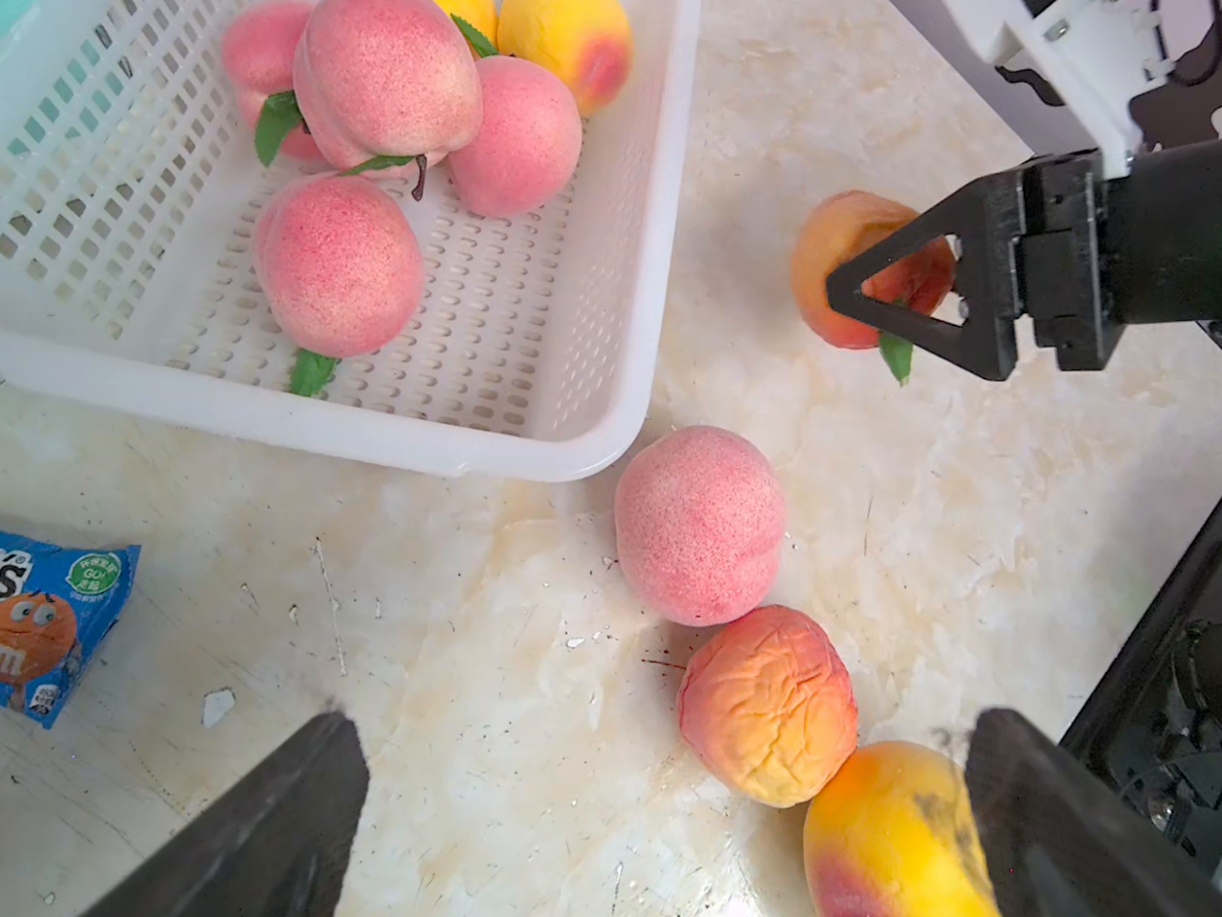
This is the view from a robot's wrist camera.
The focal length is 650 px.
1. Grasp planning: width of the speckled pink peach at 698,492? [centimetres] Number only.
7.2
2. the wrinkled peach at 763,707 how wide
[centimetres] Number only.
6.8
3. Estimate the distance that separates the white basket at 44,257 and the speckled pink peach at 698,492. [centimetres] Number only.
26.8
